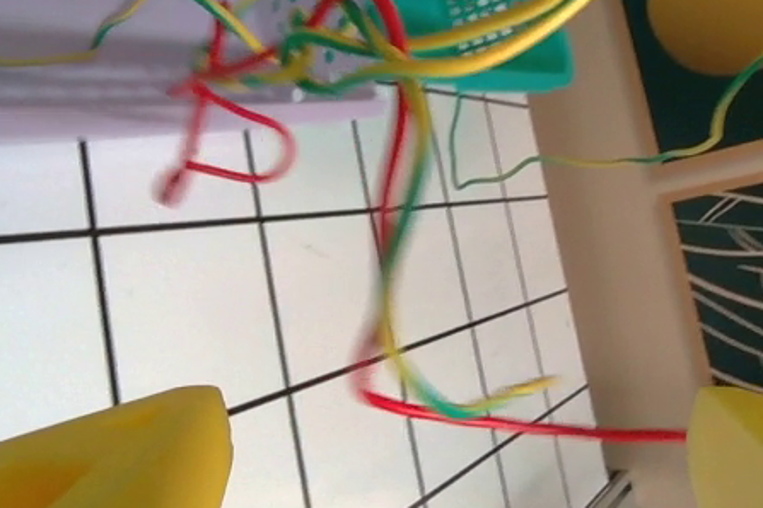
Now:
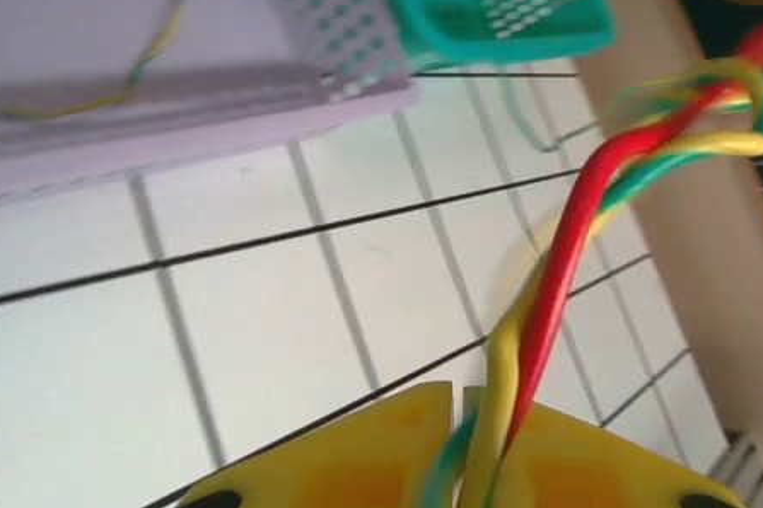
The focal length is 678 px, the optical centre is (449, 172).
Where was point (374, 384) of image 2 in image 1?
[287, 381]
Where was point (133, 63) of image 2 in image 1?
[100, 25]
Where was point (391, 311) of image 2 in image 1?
[316, 311]
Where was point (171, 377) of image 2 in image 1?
[88, 349]
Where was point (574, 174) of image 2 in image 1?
[510, 202]
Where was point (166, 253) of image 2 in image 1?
[103, 223]
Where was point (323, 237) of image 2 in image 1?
[261, 229]
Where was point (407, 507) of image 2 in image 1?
on the gripper
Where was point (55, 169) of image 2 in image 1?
[16, 132]
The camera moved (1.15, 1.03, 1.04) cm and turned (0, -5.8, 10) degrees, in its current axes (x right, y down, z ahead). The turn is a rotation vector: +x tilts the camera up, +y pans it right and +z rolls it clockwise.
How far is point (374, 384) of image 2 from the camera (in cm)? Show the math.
Same point in image 1: (287, 381)
Lens distortion: small
With the camera's turn undone = (287, 381) rotated by (0, 5.8, -10) degrees = (396, 396)
Disparity in x = 396 - 374 = 22 px
Pixels from centre = 396 - 449 = -53 px
Depth = (focal length * move right - pixels from centre * move ahead) / disparity = (678 * 1.15 - (-53) * 1.04) / 22 = (779.7 - (-55.12)) / 22 = 834.82 / 22 = 37.9 cm
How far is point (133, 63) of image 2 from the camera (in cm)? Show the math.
Same point in image 1: (100, 25)
Lens distortion: small
With the camera's turn undone = (100, 25) rotated by (0, 5.8, -10) degrees = (164, 86)
Disparity in x = 164 - 133 = 31 px
Pixels from centre = 164 - 449 = -285 px
Depth = (focal length * move right - pixels from centre * move ahead) / disparity = (678 * 1.15 - (-285) * 1.04) / 31 = (779.7 - (-296.4)) / 31 = 1076.1 / 31 = 34.7 cm
